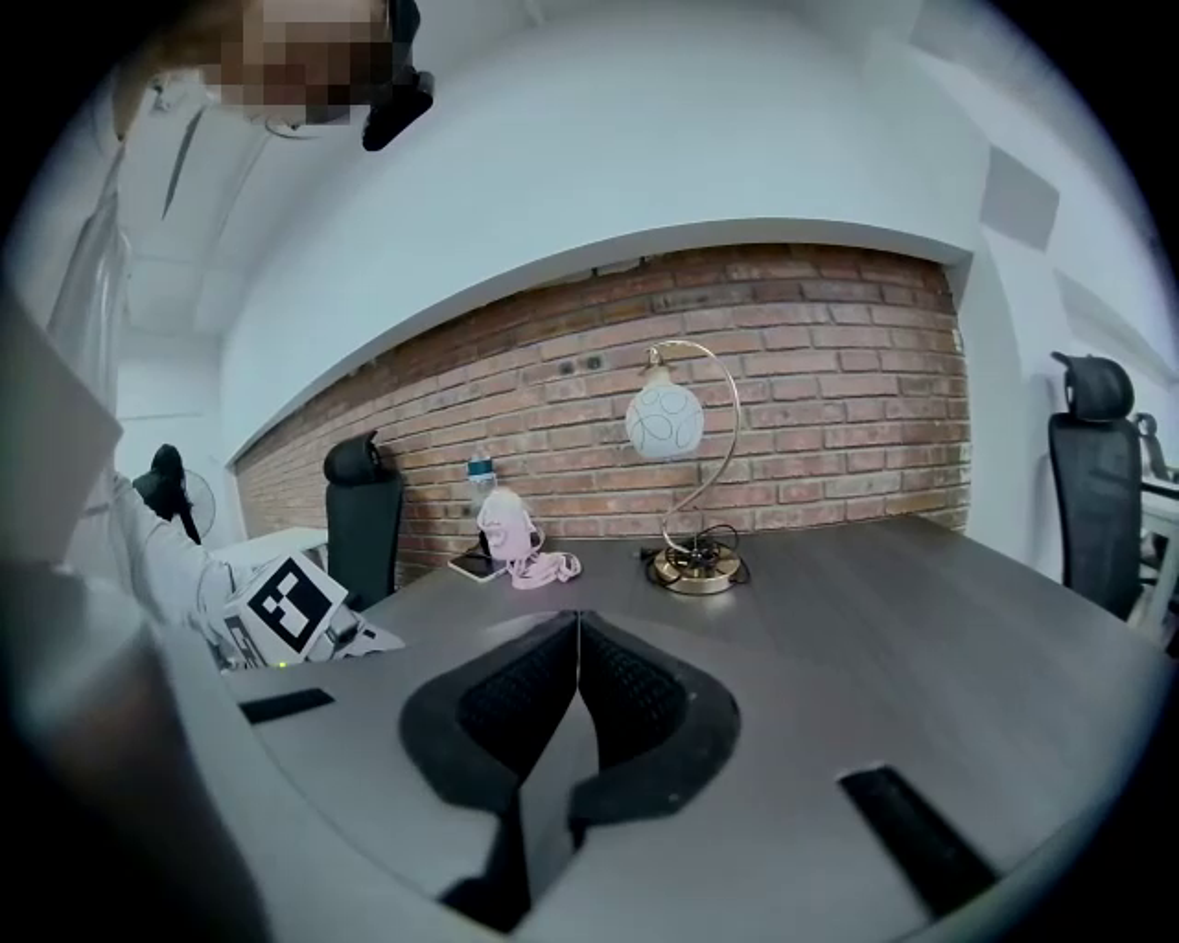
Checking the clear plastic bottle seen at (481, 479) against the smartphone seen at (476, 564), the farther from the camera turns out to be the clear plastic bottle.
